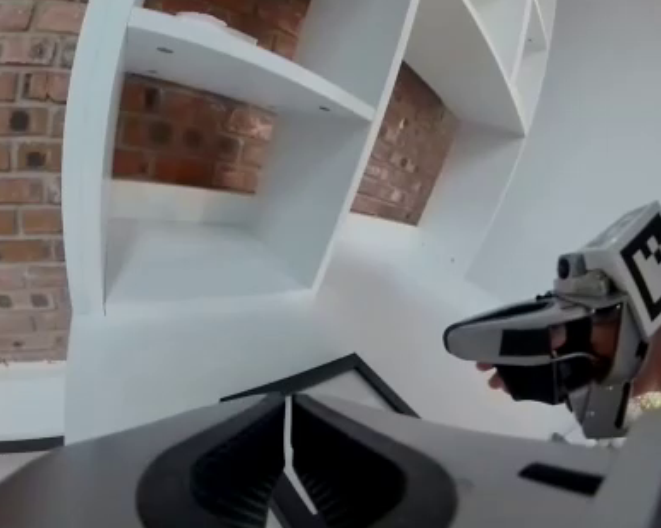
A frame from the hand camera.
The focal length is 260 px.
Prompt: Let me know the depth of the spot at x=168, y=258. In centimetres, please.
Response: 28.8 cm.

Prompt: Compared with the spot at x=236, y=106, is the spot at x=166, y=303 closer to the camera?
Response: Yes.

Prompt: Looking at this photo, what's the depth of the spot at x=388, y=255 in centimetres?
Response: 74.9 cm.

